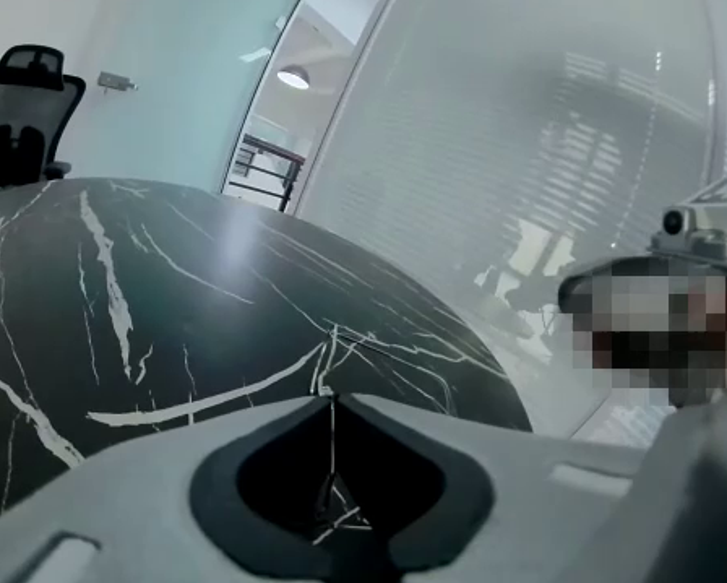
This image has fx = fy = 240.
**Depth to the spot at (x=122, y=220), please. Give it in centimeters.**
21.9 cm

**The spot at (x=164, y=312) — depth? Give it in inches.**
6.0 in

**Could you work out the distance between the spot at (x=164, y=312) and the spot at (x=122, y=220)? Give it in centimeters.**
20.2 cm

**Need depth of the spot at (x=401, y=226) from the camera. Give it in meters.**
0.677 m

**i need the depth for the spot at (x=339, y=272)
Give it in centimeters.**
40.9 cm

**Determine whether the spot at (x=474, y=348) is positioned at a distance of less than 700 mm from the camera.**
yes

